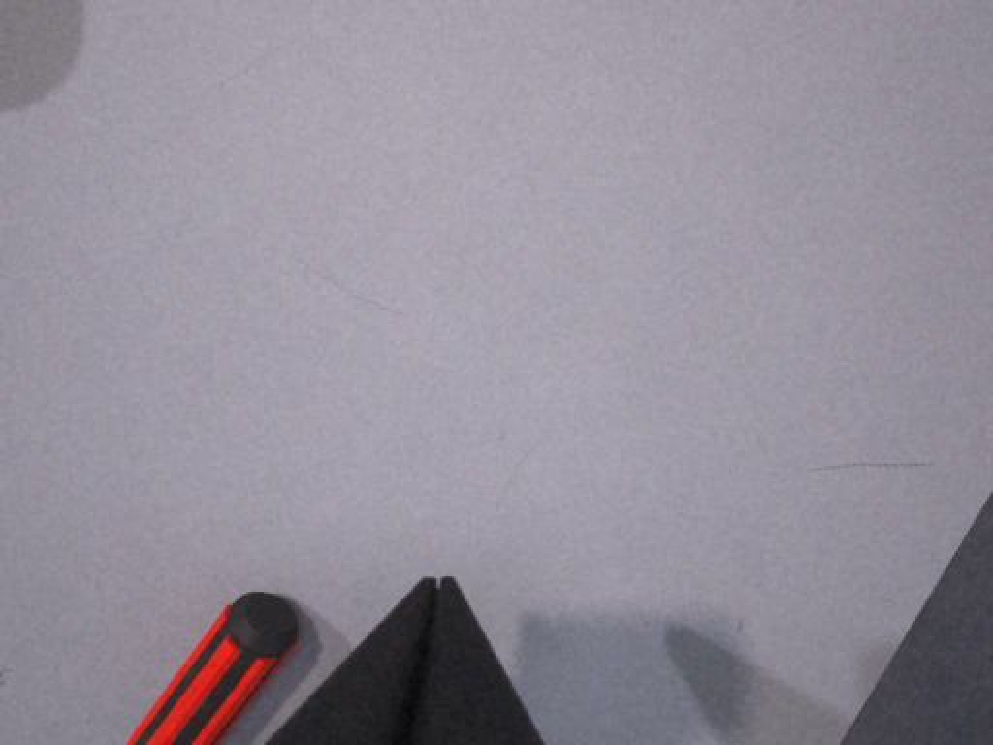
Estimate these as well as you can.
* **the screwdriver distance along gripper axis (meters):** 0.049
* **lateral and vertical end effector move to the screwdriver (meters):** left 0.067, then down 0.059
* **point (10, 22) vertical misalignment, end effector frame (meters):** up 0.111
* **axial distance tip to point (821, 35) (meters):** 0.068
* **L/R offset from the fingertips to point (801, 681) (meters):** right 0.111
